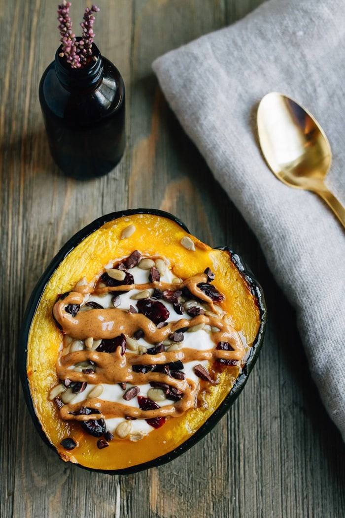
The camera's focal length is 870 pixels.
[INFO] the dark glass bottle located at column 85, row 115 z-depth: 444 millimeters.
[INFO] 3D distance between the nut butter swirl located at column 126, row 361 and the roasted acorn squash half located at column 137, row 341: 11 millimeters.
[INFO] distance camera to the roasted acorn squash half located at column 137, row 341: 434 millimeters.
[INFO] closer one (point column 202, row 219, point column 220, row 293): Point column 220, row 293.
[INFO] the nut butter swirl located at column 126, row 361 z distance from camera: 431 millimeters.
